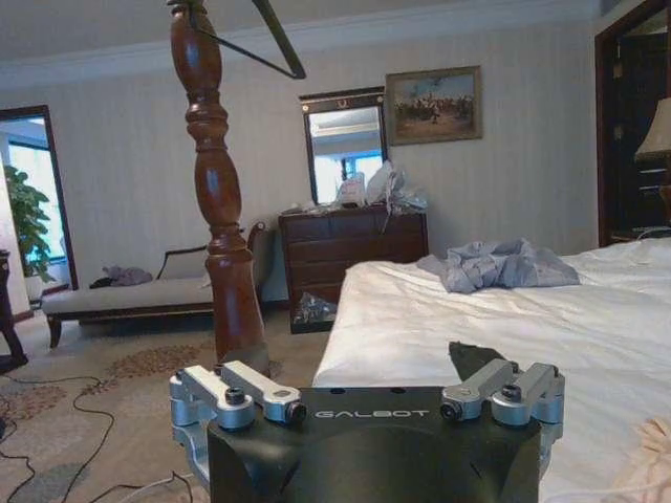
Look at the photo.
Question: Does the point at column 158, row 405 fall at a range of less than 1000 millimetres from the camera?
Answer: no

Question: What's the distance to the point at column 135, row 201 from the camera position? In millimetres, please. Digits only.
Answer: 3865

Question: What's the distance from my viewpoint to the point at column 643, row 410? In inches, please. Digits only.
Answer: 20.0

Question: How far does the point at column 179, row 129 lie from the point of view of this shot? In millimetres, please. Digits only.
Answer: 3754

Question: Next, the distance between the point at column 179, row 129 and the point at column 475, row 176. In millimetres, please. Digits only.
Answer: 2708

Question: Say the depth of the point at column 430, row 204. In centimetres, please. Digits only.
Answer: 373.4

